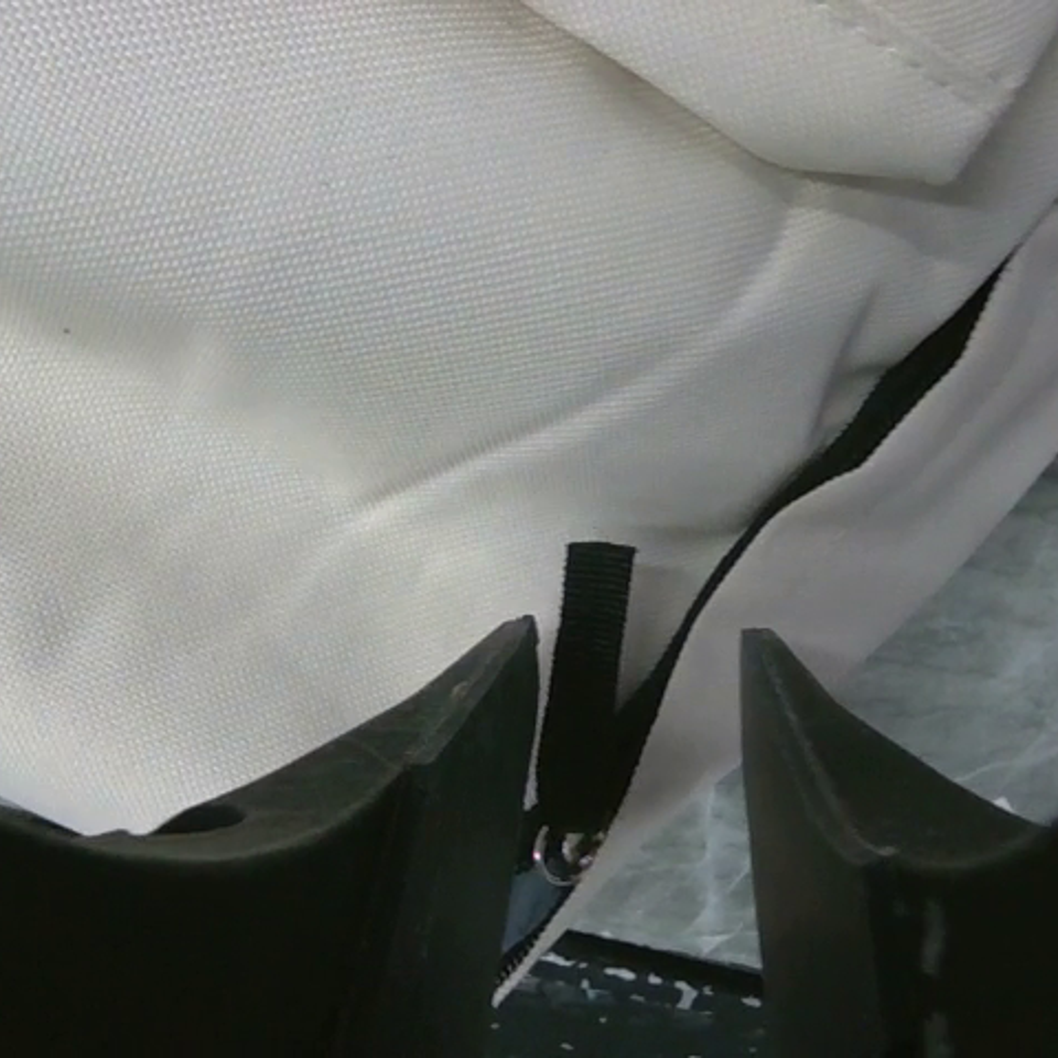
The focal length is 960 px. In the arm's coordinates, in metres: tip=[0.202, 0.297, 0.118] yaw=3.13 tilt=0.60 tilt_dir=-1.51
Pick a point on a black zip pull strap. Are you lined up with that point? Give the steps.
Black zip pull strap: at (591, 638)
Spot straight below the gripper: (644, 605)
Offset right in the image ≈ -0.008 m
Offset up in the image ≈ -0.001 m
Image right, in the arm's axes = (cos(yaw), sin(yaw)) = (cos(3.13), sin(3.13)) = (-1.000, 0.012)
Image up, in the arm's axes = (-sin(yaw), cos(yaw)) = (-0.012, -1.000)
Move = offset right × image right + offset up × image up = -0.008 × (-1.000, 0.012) + (-0.001) × (-0.012, -1.000) = (0.008, 0.001) m
Target = tip + move = (0.202, 0.297) + (0.008, 0.001) = (0.210, 0.298) m
Length of the move = √(0.008² + 0.001²) = 0.008 m
Lined up (within 0.02 m)? 0.008 < 0.02, so yes
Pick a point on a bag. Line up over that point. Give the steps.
Bag: at (203, 331)
Spot straight below the gripper: (644, 605)
Offset right in the image ≈ -0.061 m
Offset up in the image ≈ 0.048 m
Image right, in the arm's axes = (cos(yaw), sin(yaw)) = (cos(3.13), sin(3.13)) = (-1.000, 0.012)
Image up, in the arm's axes = (-sin(yaw), cos(yaw)) = (-0.012, -1.000)
Move = offset right × image right + offset up × image up = -0.061 × (-1.000, 0.012) + 0.048 × (-0.012, -1.000) = (0.060, -0.049) m
Target = tip + move = (0.202, 0.297) + (0.060, -0.049) = (0.262, 0.248) m
Length of the move = √(0.060² + (-0.049)²) = 0.077 m
Lined up to begin with (within 0.02 m)? 0.077 ≥ 0.02, so no
